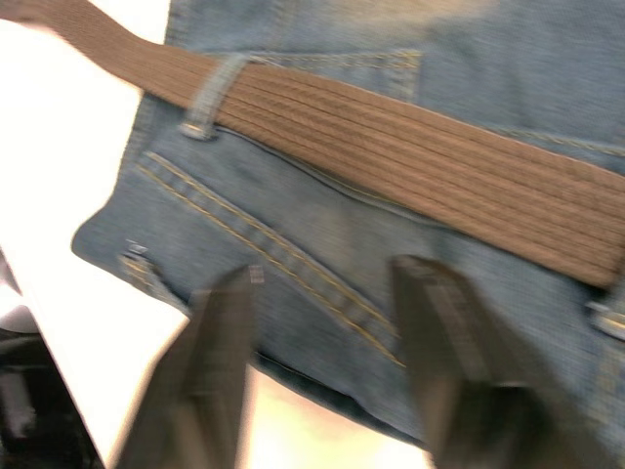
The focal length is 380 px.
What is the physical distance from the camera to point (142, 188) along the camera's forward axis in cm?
15.9

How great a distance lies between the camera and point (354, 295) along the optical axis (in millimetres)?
118

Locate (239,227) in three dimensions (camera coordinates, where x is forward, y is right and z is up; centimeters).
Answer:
(13.9, -2.6, 0.2)

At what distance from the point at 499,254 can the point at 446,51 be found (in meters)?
0.077

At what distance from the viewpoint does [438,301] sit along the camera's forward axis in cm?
7.1

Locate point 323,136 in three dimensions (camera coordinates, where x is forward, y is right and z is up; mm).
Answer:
(144, 5, 37)

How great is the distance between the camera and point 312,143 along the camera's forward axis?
0.475ft

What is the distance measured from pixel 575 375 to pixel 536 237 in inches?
1.51

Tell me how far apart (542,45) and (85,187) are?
8.02 inches

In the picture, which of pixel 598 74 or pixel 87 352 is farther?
pixel 87 352

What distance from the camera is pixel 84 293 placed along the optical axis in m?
0.170

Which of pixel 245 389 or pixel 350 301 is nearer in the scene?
pixel 245 389

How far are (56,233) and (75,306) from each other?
0.129 feet

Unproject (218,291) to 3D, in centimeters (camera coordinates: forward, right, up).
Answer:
(8.2, -2.0, -1.3)

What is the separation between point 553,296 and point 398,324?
4.9 cm

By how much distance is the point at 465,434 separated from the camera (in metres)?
0.063

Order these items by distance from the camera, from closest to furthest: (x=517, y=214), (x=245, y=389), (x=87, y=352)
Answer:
1. (x=245, y=389)
2. (x=517, y=214)
3. (x=87, y=352)

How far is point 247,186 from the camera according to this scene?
146 mm

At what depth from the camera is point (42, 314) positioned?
0.175 metres

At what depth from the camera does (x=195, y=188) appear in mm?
150

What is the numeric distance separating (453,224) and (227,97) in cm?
10.9

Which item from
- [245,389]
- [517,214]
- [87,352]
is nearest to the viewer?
[245,389]

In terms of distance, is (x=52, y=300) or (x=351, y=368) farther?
(x=52, y=300)
